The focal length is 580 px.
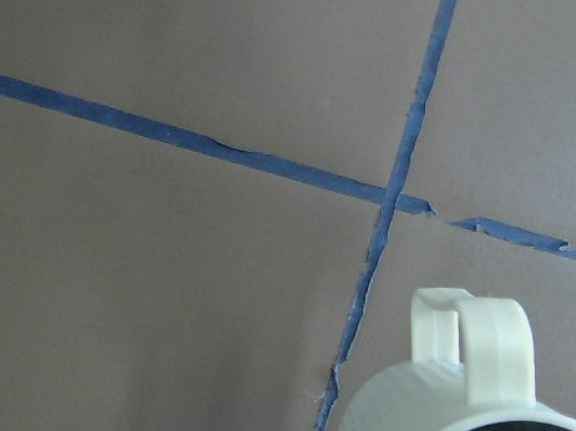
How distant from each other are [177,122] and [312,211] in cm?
9.1

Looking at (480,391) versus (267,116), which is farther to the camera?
(267,116)

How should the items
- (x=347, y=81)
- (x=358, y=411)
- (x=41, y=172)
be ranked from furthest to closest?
1. (x=347, y=81)
2. (x=41, y=172)
3. (x=358, y=411)

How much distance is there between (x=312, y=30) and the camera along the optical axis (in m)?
0.325

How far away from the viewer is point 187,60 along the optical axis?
313 millimetres

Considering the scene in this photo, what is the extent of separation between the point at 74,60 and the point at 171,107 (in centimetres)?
5.5

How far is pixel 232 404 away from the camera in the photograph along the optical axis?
33.9 centimetres

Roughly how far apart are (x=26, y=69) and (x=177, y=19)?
82mm

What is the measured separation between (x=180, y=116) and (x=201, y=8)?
0.192ft

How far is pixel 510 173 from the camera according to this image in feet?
1.178

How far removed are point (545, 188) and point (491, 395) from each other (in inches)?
9.11

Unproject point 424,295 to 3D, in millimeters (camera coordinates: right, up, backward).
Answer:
(53, -32, -228)

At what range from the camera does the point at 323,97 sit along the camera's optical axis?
33.1cm

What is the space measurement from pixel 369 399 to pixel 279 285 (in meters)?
0.131

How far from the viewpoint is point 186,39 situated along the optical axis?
0.312 metres

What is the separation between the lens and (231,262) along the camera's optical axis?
1.083 feet

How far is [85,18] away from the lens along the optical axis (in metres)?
0.301

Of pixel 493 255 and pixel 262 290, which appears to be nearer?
pixel 262 290

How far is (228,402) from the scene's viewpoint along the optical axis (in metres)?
0.339

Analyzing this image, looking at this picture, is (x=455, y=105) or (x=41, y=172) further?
(x=455, y=105)

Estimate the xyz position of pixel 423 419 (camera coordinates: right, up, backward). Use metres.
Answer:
(0.041, -0.061, -0.174)

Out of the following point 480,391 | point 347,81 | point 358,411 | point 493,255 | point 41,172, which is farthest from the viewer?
point 493,255

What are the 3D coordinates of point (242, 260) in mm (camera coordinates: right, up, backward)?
(-26, -26, -331)
